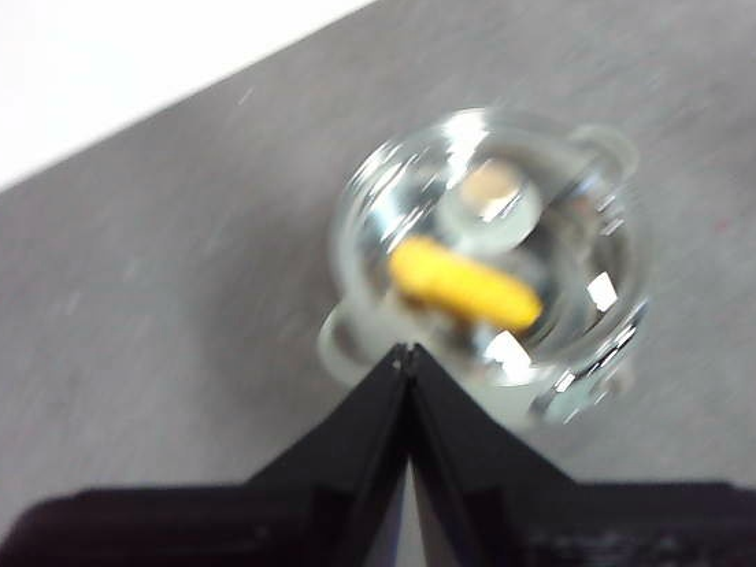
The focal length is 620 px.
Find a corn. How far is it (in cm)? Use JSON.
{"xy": [463, 284], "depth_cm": 51.9}
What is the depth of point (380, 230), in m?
0.53
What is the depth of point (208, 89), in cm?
77.8
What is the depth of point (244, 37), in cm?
75.5
